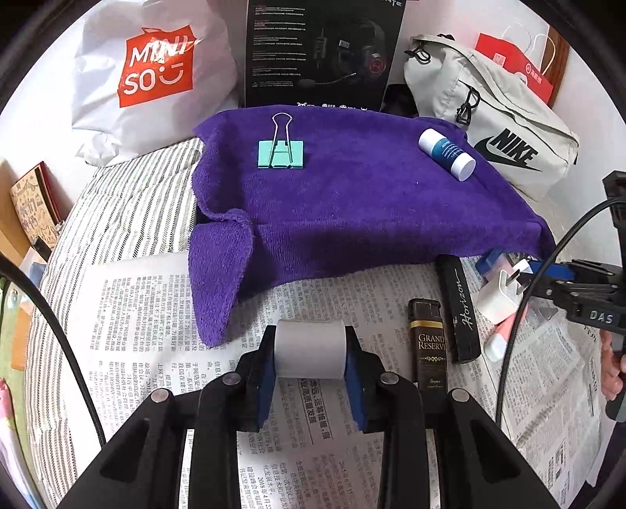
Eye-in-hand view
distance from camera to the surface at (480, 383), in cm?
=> Approximately 11.4 cm
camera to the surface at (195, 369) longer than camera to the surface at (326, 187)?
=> No
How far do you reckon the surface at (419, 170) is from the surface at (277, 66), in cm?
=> Approximately 22.6 cm
